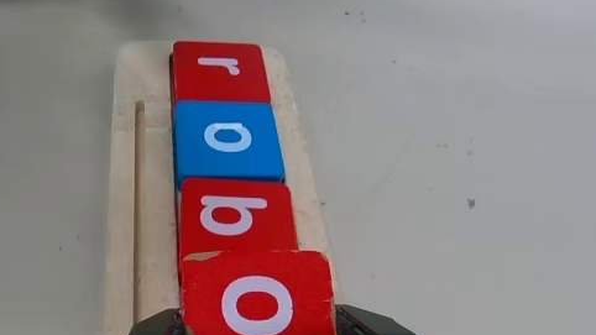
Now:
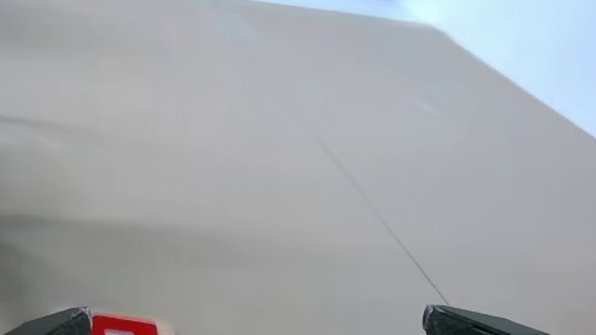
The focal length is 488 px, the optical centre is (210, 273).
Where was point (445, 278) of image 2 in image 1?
out of view
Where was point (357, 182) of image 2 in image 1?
out of view
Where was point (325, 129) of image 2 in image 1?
out of view
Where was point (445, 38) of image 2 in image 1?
out of view
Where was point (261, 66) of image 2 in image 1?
out of view
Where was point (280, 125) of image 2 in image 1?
out of view
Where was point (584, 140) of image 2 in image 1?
out of view
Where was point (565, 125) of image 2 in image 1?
out of view
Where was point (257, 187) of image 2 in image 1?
out of view
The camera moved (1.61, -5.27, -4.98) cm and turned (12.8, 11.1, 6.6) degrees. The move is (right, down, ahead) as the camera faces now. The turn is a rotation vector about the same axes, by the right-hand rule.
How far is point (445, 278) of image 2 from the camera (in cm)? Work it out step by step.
Match in image 1: out of view, so can't triangulate
Depth by eye: about 31.0 cm
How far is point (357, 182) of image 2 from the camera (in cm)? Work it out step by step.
Match in image 1: out of view, so can't triangulate
Depth by eye: about 37.6 cm
